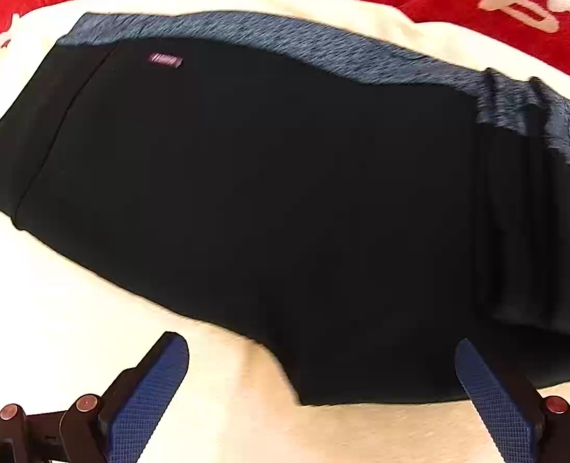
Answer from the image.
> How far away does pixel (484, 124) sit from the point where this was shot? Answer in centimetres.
15.3 centimetres
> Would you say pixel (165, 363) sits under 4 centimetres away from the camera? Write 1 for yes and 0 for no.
0
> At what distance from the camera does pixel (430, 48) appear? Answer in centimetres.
18.7 centimetres
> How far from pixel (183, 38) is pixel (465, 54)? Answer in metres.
0.197 metres
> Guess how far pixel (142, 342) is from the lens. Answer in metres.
0.181 metres
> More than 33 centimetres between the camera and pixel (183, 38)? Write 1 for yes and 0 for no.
0
